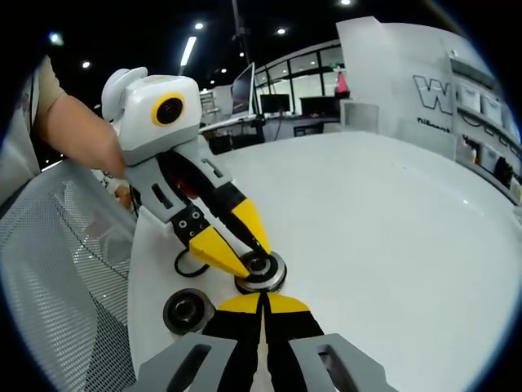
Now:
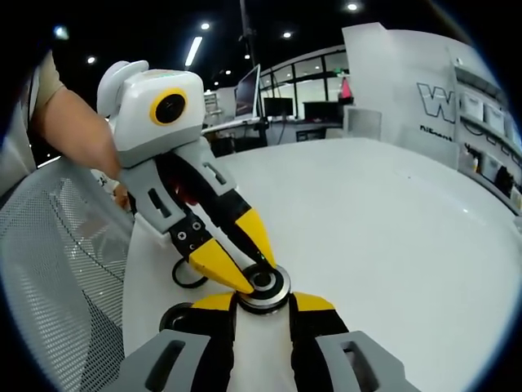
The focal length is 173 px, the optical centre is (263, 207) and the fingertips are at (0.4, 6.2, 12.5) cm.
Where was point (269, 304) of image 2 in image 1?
[264, 287]
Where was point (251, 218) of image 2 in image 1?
[247, 208]
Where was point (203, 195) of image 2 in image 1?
[202, 188]
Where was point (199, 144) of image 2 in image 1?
[197, 142]
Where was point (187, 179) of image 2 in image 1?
[187, 174]
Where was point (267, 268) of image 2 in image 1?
[262, 254]
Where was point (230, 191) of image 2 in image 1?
[227, 183]
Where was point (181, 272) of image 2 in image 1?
[183, 262]
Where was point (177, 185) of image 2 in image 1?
[178, 181]
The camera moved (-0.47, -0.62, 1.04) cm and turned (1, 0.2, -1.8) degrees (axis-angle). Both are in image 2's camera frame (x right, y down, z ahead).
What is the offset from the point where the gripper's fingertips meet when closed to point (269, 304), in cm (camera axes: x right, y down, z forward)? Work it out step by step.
Match in image 1: (264, 287)
Lens distortion: too large to triangulate
Depth by eye ≈ 10.7 cm
Right of the camera ≈ 0.4 cm
Down from the camera ≈ 6.7 cm
Offset = (right, down, depth) − fingertips = (0.4, 6.7, 10.7) − (0.4, 6.2, 12.5) = (0.0, 0.5, -1.8) cm
Between the fingers? yes
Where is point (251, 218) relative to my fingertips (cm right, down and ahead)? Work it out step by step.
Match in image 1: (247, 208)
Lens distortion: small
With the camera's turn undone = (247, 208) rotated by (-1, -0.2, 1.8) degrees = (246, 211)
Parallax in y = 211 − 218 = -7 px, too small to triangulate
Depth by eye ≈ 13.1 cm
Right of the camera = (x − centre x) × depth ÷ focal length = (251 − 263) × 13.1 ÷ 173 = -0.9 cm
Down from the camera = (y − centre y) × depth ÷ focal length = (218 − 207) × 13.1 ÷ 173 = 0.8 cm
Offset = (right, down, depth) − fingertips = (-0.9, 0.8, 13.1) − (0.4, 6.2, 12.5) = (-1.3, -5.4, 0.6) cm
Between the fingers? no
